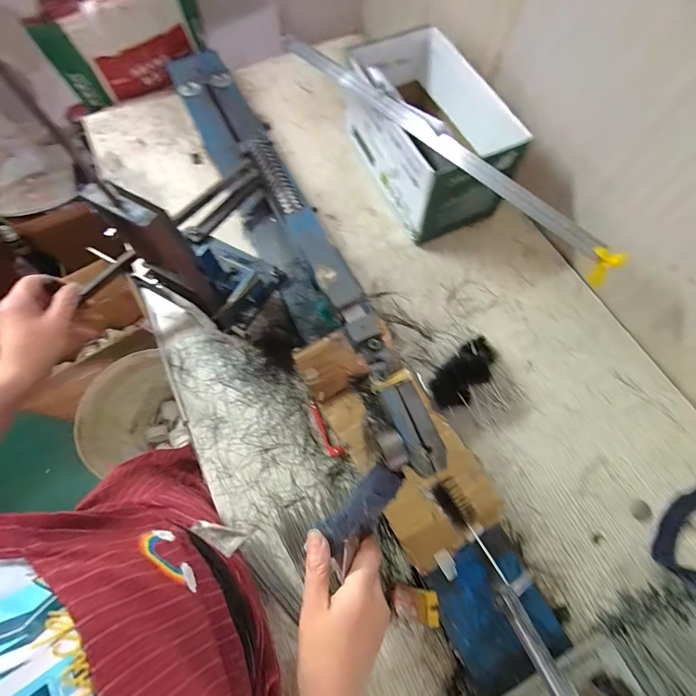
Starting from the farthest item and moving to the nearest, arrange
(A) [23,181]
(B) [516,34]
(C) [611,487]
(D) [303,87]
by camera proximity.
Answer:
1. (A) [23,181]
2. (D) [303,87]
3. (B) [516,34]
4. (C) [611,487]

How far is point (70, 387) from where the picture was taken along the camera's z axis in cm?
103.7

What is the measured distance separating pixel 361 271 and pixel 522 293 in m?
0.241

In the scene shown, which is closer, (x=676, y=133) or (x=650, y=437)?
(x=676, y=133)

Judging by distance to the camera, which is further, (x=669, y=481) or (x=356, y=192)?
(x=356, y=192)

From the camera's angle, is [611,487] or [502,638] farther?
[611,487]

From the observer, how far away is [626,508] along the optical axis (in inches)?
17.06

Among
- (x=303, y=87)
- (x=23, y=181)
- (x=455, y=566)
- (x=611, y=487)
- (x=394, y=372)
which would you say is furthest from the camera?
(x=23, y=181)

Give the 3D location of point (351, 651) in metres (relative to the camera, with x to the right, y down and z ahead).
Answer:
(0.003, 0.241, 0.289)

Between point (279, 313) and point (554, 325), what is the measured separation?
15.58 inches

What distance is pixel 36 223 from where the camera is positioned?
1124mm

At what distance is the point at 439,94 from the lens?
0.601 metres

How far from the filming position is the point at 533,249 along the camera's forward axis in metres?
0.559

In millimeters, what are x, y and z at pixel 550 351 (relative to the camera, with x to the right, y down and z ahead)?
(282, 4, 506)

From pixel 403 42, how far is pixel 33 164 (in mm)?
1195

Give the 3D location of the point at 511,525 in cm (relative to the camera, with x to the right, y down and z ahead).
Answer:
(19.2, 20.8, 42.8)

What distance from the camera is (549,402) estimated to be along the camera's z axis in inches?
18.90

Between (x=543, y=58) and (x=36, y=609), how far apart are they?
2.430 feet

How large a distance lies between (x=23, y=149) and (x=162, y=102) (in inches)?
28.78

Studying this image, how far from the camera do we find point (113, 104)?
0.741 meters

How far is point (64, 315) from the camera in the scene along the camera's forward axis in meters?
0.431

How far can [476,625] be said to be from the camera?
362 mm

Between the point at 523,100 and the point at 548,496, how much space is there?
55.6cm
